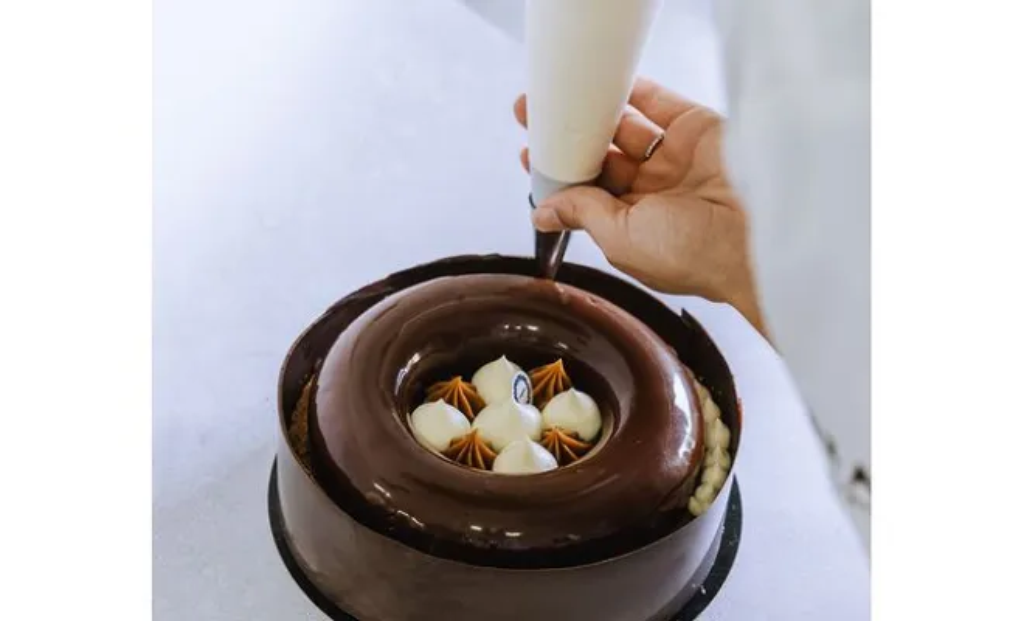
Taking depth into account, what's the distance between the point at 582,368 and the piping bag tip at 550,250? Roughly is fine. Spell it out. Eight centimetres.
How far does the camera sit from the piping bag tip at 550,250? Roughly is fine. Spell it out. Ninety-seven centimetres.
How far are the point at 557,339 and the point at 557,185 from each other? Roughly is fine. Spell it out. Fourteen centimetres.
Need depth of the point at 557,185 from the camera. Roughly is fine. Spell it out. Eighty-nine centimetres.
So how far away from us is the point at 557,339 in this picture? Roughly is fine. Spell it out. One hundred one centimetres.
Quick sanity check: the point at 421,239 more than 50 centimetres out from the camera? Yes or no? Yes.
